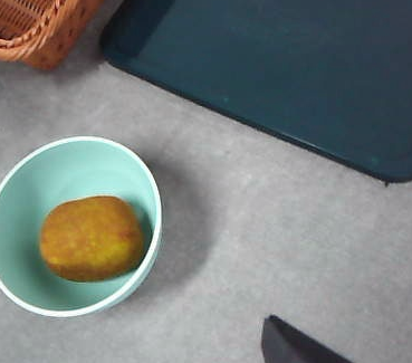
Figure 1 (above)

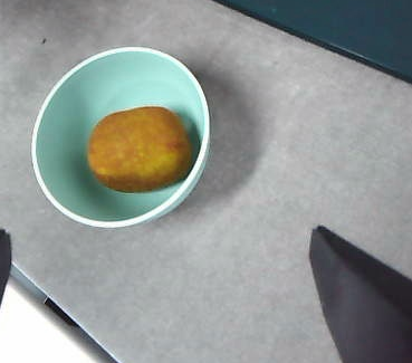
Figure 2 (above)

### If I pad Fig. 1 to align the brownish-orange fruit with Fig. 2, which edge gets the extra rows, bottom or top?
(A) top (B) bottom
B

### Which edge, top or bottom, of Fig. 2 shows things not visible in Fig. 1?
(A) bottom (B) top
A

